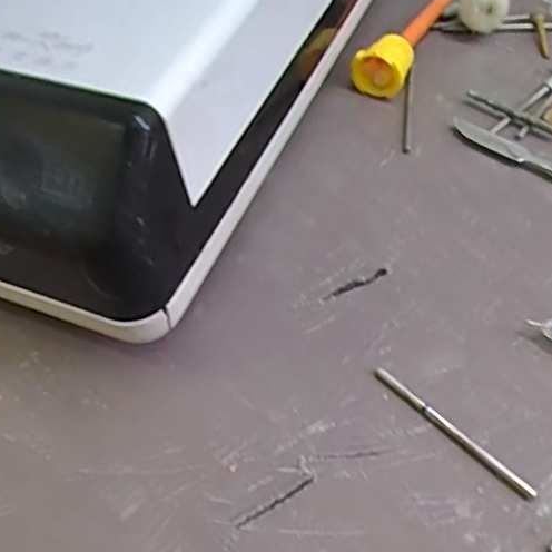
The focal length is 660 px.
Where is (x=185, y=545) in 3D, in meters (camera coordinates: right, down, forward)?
(-0.019, 0.058, 0.145)

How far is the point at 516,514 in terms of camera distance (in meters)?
0.14

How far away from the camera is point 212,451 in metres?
0.15

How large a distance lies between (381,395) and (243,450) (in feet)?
0.12

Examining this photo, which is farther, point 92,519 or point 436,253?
point 436,253

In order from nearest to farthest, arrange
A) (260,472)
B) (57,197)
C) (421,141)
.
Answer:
(57,197)
(260,472)
(421,141)

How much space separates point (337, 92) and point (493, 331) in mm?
100

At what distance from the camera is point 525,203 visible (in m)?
0.19

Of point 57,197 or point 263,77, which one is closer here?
point 57,197

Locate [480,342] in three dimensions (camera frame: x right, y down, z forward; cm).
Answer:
(5.2, 1.7, 16.7)

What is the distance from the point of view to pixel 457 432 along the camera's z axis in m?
0.15

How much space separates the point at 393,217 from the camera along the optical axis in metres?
0.19

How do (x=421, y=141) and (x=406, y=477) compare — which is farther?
(x=421, y=141)

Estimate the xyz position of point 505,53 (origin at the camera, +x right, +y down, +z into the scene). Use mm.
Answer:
(83, -80, 233)

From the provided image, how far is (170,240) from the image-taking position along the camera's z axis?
0.14 m

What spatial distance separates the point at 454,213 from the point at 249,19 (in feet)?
0.28

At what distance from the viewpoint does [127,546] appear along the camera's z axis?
145mm

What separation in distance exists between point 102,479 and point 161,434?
0.64 inches

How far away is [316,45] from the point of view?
18.9 centimetres

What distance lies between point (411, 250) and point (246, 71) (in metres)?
0.07

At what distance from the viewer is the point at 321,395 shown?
0.16 metres

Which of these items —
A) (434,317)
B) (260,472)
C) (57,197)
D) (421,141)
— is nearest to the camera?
(57,197)

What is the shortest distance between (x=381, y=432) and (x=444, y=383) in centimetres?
2.1
